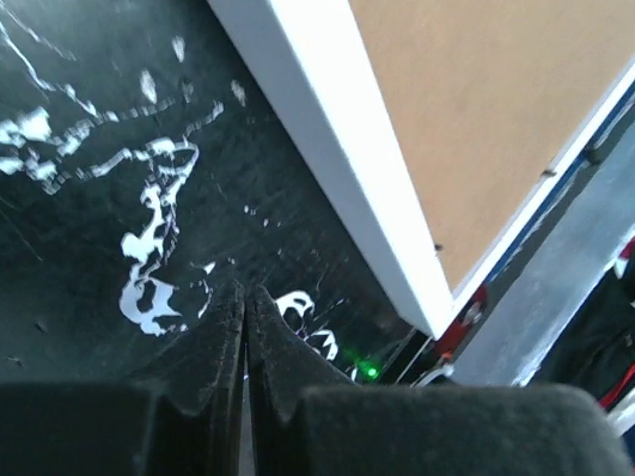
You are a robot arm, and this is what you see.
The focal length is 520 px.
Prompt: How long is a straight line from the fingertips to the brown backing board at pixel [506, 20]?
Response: 5.1 in.

